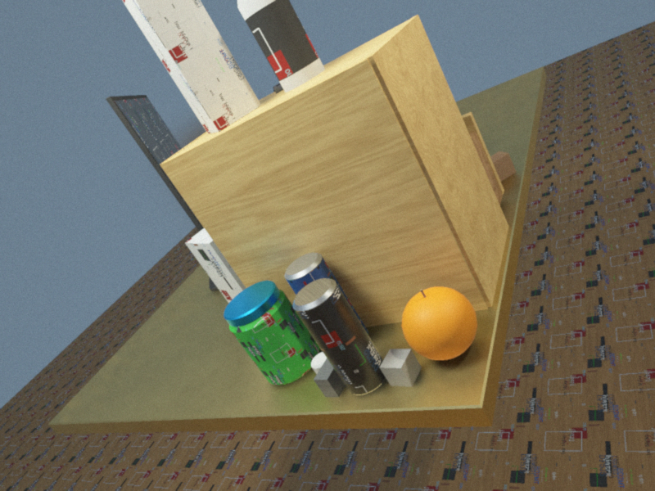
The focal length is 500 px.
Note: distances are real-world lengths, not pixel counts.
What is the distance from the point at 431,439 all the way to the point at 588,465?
1.618 feet

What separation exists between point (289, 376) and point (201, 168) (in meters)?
0.288

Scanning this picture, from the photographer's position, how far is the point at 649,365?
1510 millimetres

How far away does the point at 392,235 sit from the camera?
0.575 meters

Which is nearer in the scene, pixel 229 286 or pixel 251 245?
pixel 251 245

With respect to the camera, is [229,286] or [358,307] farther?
[229,286]

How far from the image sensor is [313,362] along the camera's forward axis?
625mm

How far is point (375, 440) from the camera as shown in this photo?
180.9cm

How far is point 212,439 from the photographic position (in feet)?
7.613

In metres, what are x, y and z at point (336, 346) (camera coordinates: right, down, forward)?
(0.009, 0.107, 0.532)

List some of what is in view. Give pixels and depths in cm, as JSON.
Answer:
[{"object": "jar", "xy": [271, 332], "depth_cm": 62.3}, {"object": "can", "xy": [340, 335], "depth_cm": 52.8}, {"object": "block", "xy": [400, 367], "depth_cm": 52.8}]

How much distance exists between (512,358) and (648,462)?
56.7 cm

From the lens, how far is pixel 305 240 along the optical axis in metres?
0.632

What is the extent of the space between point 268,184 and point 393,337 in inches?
9.63

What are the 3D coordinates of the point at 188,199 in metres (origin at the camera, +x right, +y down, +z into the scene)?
(-0.186, -0.062, 0.670)

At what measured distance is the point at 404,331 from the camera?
536mm

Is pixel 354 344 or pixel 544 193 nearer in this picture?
pixel 354 344

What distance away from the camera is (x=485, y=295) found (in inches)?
22.74
